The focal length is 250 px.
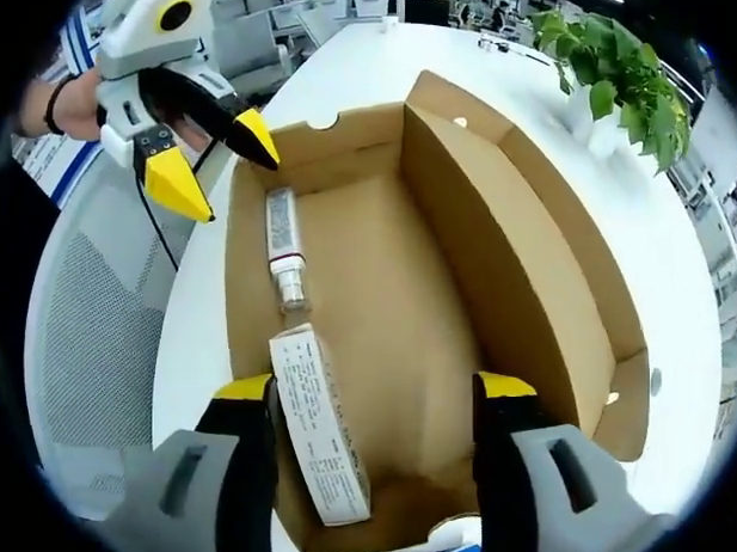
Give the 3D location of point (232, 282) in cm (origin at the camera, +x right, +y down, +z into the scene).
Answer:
(-7.5, 0.4, 12.5)

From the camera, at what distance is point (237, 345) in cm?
11.2

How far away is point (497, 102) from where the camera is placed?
35.3cm

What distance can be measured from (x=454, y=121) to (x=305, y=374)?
0.871 feet

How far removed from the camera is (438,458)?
0.146 m

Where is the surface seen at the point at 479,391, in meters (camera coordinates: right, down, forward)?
(0.047, 0.049, 0.092)

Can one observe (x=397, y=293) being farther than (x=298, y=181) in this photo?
No

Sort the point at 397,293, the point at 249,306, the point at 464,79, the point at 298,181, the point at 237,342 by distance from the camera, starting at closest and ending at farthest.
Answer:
the point at 237,342 → the point at 249,306 → the point at 397,293 → the point at 298,181 → the point at 464,79

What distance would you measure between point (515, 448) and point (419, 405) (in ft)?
0.400

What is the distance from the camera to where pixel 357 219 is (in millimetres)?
236

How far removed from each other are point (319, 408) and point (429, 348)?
0.328 feet

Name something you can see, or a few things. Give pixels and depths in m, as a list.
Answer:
- tube (286, 249): 0.194 m
- open shoe box (516, 259): 0.119 m
- white printed carton (319, 446): 0.104 m

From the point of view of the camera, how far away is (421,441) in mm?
153

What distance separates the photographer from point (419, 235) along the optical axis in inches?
8.86

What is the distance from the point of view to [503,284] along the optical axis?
5.35 inches

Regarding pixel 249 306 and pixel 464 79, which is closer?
pixel 249 306

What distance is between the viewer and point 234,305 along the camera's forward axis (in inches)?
4.77

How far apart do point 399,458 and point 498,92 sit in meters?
0.624
